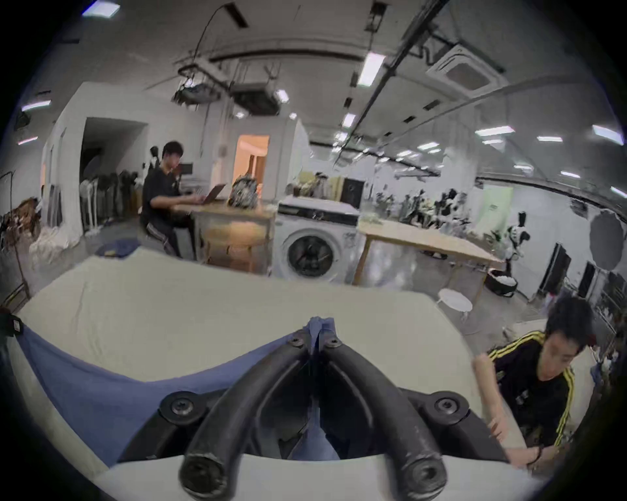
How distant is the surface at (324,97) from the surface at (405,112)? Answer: About 342.9 centimetres.
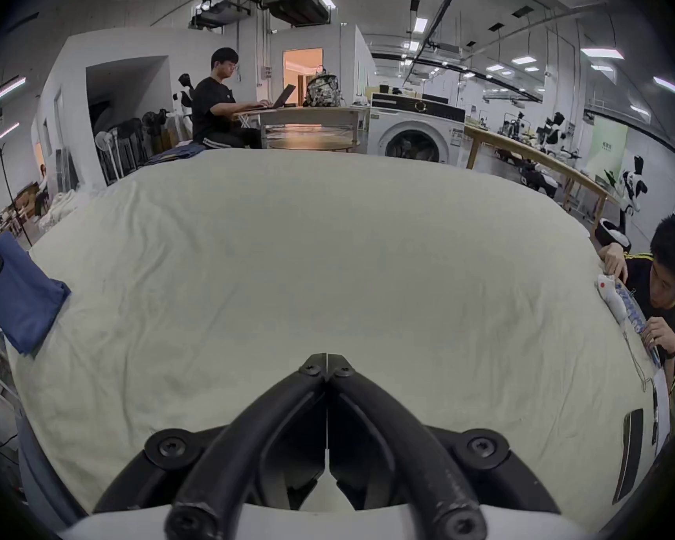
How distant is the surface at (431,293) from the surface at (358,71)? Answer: About 708.6 centimetres.
